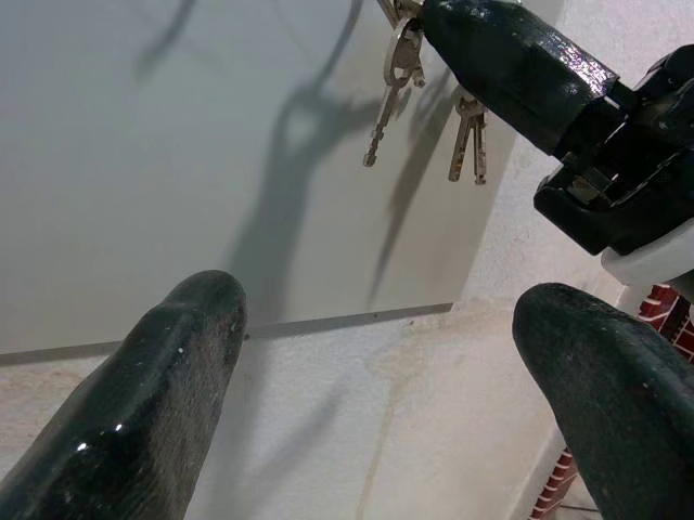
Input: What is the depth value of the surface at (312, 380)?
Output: Roughly 27.5 centimetres.
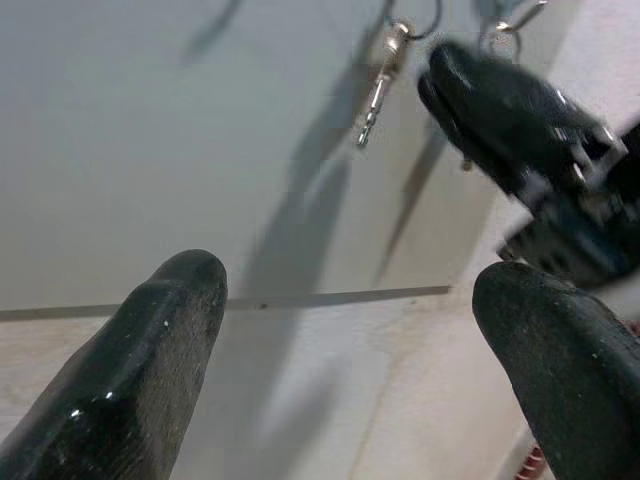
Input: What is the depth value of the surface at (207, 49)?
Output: Roughly 15.5 centimetres.
